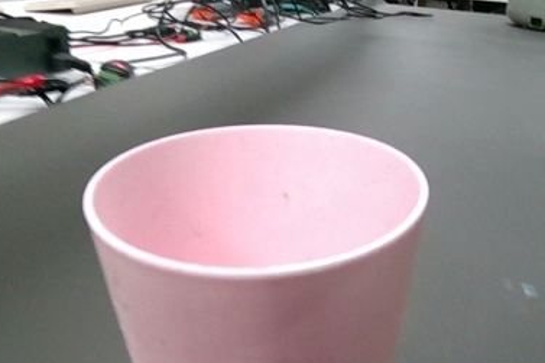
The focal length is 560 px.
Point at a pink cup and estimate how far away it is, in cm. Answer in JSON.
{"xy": [259, 245], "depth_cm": 16.0}
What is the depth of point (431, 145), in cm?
49.5
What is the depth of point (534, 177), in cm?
43.9
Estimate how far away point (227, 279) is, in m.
0.087
